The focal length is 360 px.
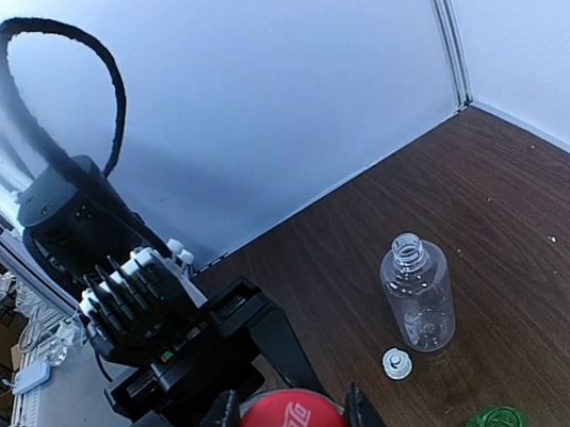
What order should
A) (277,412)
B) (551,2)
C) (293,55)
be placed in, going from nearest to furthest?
(277,412)
(551,2)
(293,55)

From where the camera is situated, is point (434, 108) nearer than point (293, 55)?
No

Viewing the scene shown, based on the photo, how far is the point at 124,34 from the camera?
0.477 meters

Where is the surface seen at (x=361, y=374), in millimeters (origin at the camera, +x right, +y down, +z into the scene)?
(95, 198, 409)

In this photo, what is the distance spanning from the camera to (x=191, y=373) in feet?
0.500

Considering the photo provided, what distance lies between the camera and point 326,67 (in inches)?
24.46

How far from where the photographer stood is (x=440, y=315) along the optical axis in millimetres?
345

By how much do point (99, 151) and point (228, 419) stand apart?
581mm

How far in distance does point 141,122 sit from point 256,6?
27.0cm

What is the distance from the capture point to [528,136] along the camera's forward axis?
0.553m

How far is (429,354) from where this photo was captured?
0.388 metres

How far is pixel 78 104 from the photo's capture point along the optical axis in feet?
1.646

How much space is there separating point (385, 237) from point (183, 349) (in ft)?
1.450

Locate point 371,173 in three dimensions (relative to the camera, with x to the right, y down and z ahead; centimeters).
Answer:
(16.5, -7.7, 67.7)

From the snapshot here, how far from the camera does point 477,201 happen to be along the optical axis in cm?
51.4

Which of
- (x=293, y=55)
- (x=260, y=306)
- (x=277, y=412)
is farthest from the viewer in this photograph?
(x=293, y=55)

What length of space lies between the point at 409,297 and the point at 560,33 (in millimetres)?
483

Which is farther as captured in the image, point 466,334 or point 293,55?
point 293,55

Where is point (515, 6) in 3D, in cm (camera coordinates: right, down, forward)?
(38.7, -35.0, 45.5)

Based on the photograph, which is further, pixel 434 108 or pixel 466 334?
pixel 434 108

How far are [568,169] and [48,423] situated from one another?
1075 millimetres

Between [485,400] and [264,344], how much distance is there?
0.311 metres

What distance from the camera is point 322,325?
48.7 cm
